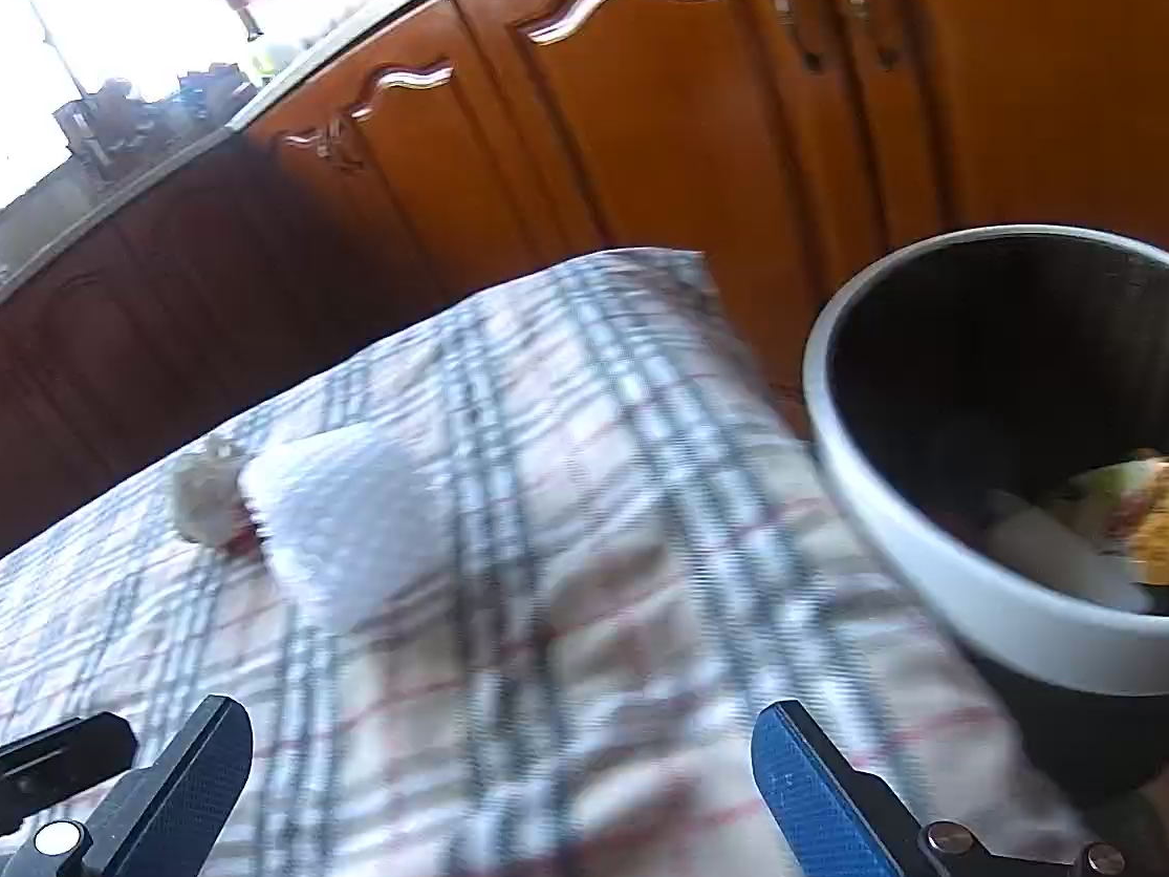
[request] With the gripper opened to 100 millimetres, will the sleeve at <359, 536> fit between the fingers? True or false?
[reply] true
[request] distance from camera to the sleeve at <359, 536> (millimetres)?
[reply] 204 millimetres
